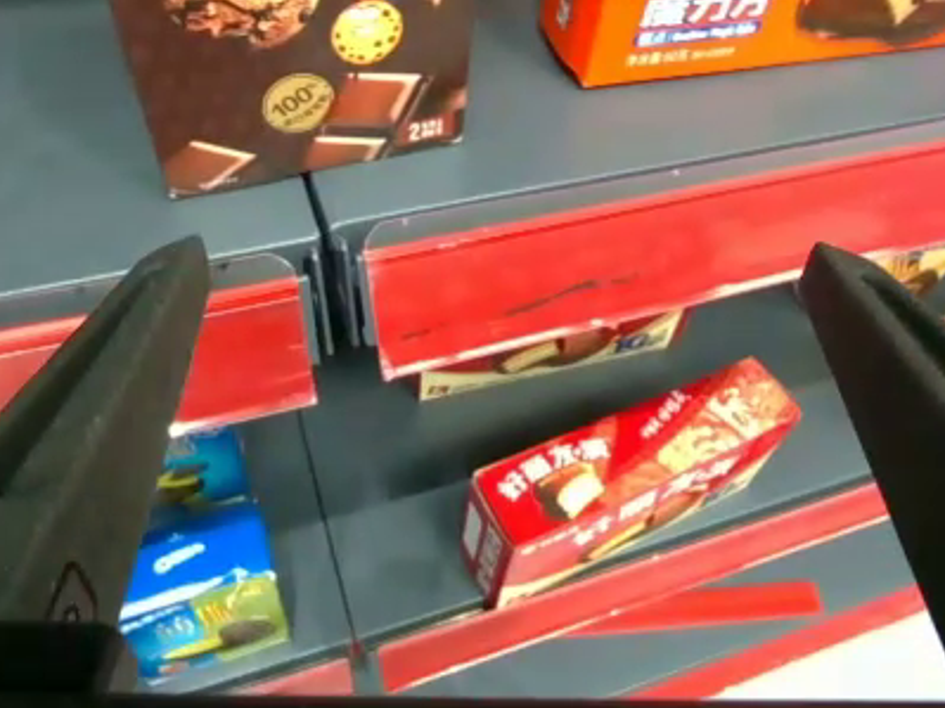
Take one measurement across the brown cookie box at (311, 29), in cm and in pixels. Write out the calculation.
Physical size ≈ 8.3 cm
Opposite edges: (119, 29), (470, 29)
Size in the image = 470 − 119 = 351 px
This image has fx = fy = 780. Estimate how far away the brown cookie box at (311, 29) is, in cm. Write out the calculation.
Distance from the camera = focal length × physical size / size in the image = 780 × 8.3 / 351 = 18.4 cm
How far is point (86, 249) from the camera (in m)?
0.20
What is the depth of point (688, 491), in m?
0.42
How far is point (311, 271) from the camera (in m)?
0.20
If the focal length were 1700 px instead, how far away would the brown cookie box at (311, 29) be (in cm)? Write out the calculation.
Distance from the camera = focal length × physical size / size in the image = 1700 × 8.3 / 351 = 40.2 cm
